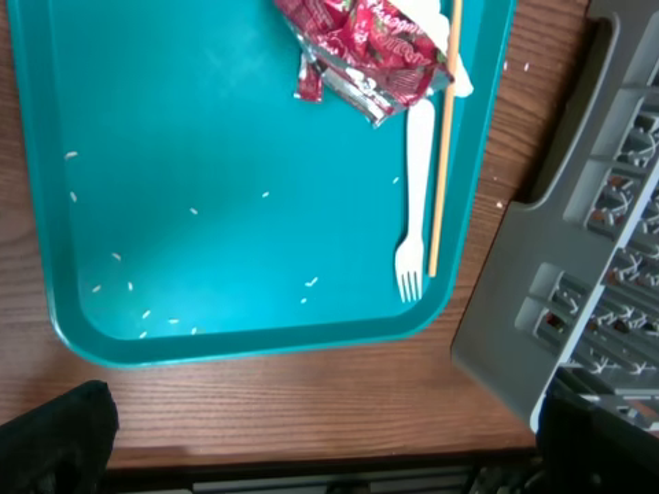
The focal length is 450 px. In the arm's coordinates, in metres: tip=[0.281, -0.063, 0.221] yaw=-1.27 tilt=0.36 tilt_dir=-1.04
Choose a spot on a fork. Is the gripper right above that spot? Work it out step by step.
Fork: at (416, 206)
Where the gripper would land: (209, 179)
Error right in the image ≈ 0.153 m
Error up in the image ≈ -0.031 m
Image right, in the arm's axes = (cos(yaw), sin(yaw)) = (cos(-1.27), sin(-1.27)) = (0.296, -0.955)
Image up, in the arm's axes = (-sin(yaw), cos(yaw)) = (0.955, 0.296)
Move = error right * image right + error up * image up = 0.153 * (0.296, -0.955) + (-0.031) * (0.955, 0.296) = (0.016, -0.155) m
Target = tip + move = (0.281, -0.063) + (0.016, -0.155) = (0.297, -0.218) m
Length of the move = sqrt(0.016^2 + (-0.155)^2) = 0.156 m
Lined up (within 0.02 m)? 0.156 >= 0.02, so no
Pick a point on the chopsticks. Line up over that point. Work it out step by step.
Chopsticks: at (442, 165)
Where the gripper would land: (209, 179)
Error right in the image ≈ 0.172 m
Error up in the image ≈ 0.001 m
Image right, in the arm's axes = (cos(yaw), sin(yaw)) = (cos(-1.27), sin(-1.27)) = (0.296, -0.955)
Image up, in the arm's axes = (-sin(yaw), cos(yaw)) = (0.955, 0.296)
Move = error right * image right + error up * image up = 0.172 * (0.296, -0.955) + 0.001 * (0.955, 0.296) = (0.052, -0.164) m
Target = tip + move = (0.281, -0.063) + (0.052, -0.164) = (0.333, -0.227) m
Length of the move = sqrt(0.052^2 + (-0.164)^2) = 0.172 m
Lined up already (within 0.02 m)? 0.172 >= 0.02, so no
